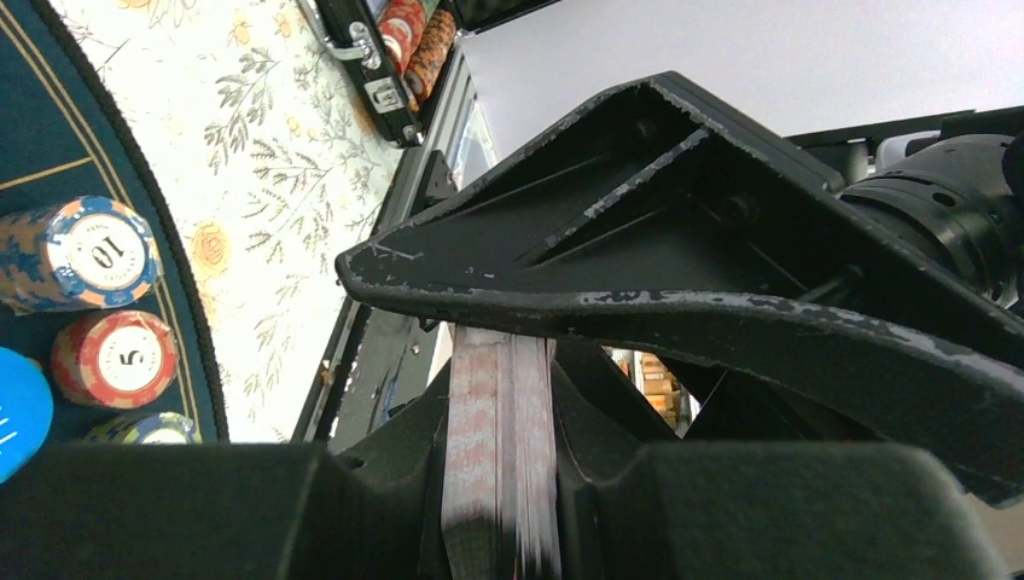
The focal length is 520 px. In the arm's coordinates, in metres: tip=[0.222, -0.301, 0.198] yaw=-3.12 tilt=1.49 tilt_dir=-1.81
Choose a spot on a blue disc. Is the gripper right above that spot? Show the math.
Blue disc: pixel (27, 399)
Where the gripper would land: (76, 396)
Gap right in the image ≈ -0.012 m
Gap up in the image ≈ -0.003 m
Image right, in the arm's axes = (cos(yaw), sin(yaw)) = (cos(-3.12), sin(-3.12)) = (-1.000, -0.022)
Image up, in the arm's axes = (-sin(yaw), cos(yaw)) = (0.022, -1.000)
Move = gap right * image right + gap up * image up = -0.012 * (-1.000, -0.022) + (-0.003) * (0.022, -1.000) = (0.012, 0.003) m
New position = tip + move = (0.222, -0.301) + (0.012, 0.003) = (0.234, -0.298) m
Distance to move = sqrt(0.012^2 + 0.003^2) = 0.012 m
Lined up (within 0.02 m)? 0.012 < 0.02, so yes
